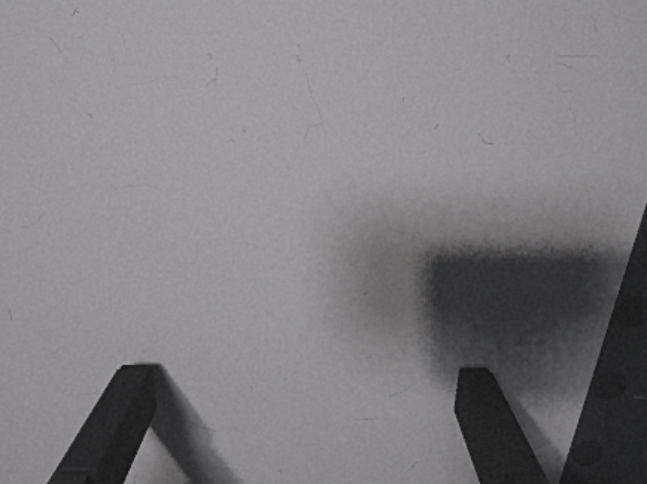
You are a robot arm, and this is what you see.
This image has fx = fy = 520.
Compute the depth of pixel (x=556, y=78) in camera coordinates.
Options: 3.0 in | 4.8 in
4.8 in
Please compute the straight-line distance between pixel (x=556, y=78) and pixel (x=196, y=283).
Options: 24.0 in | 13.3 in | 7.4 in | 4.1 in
4.1 in
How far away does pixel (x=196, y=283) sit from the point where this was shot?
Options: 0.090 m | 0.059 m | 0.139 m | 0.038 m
0.139 m
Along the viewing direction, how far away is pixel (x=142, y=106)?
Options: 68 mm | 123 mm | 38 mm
123 mm
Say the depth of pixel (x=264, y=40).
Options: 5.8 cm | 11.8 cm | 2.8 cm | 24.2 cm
11.8 cm
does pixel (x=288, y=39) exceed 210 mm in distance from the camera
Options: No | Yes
No
